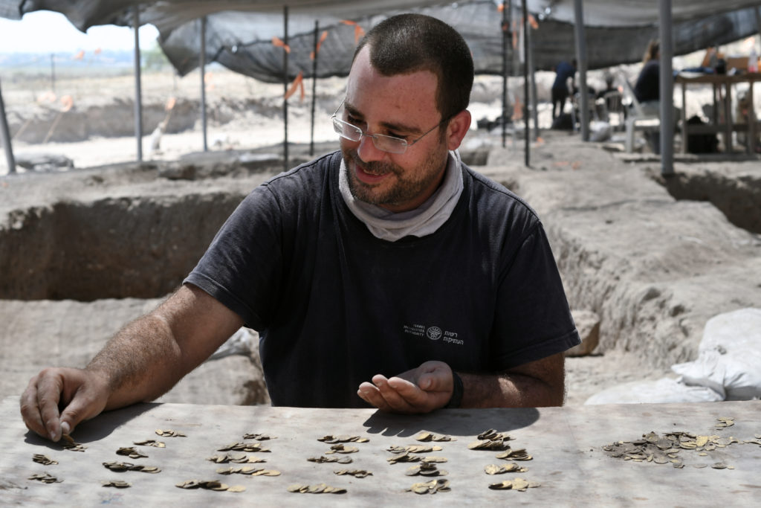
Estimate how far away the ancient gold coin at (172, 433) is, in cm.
192.5
